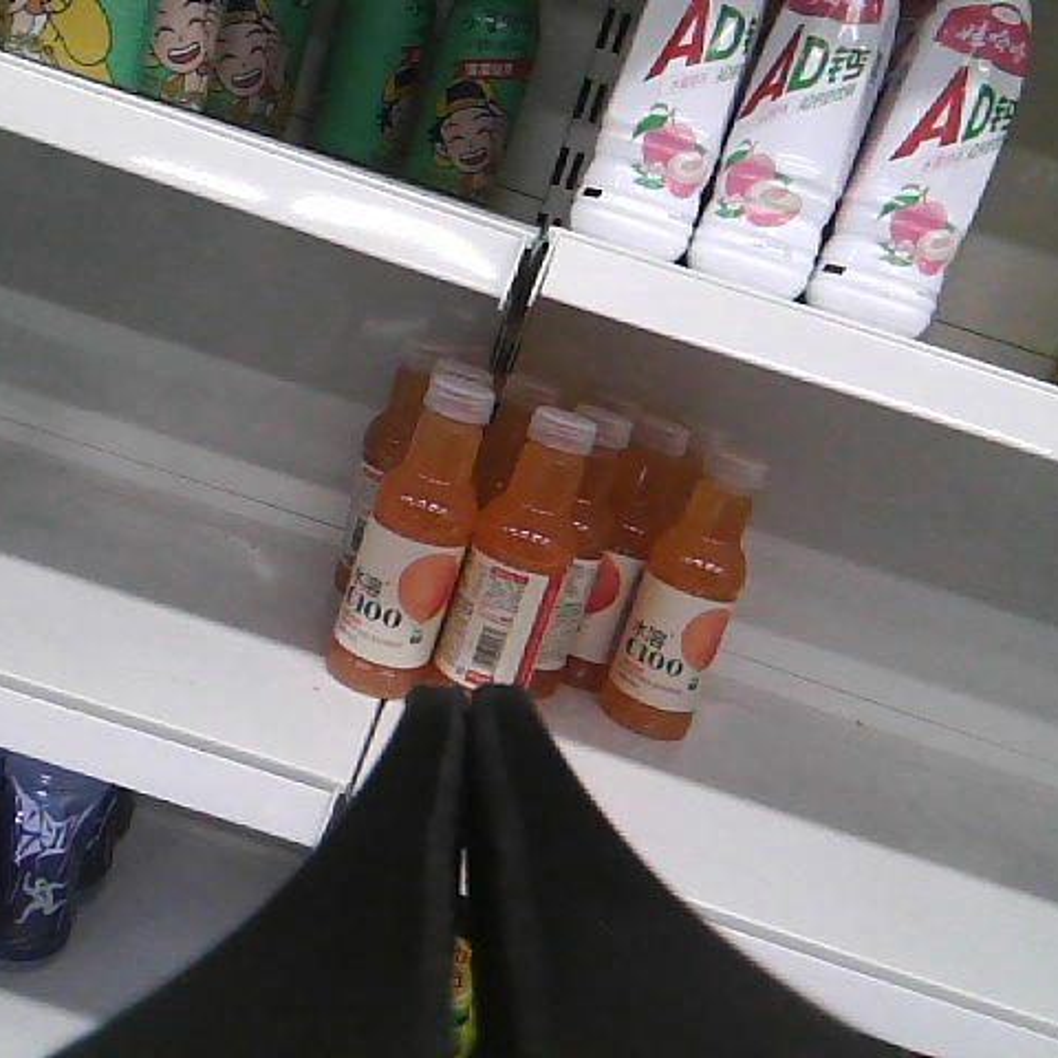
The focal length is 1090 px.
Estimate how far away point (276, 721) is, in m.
0.60
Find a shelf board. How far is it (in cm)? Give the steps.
Position in the image: (415, 230)
Endpoints: (136, 174), (161, 103)
Size in the image = sqrt((161 - 136)^2 + (174 - 103)^2) = 75 px
Actual size: about 3.2 cm
Distance = focal length * actual size / size in the image = 1090 * 3.2 / 75 = 46.5 cm
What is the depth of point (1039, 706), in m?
0.87
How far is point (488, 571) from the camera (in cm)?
64.2
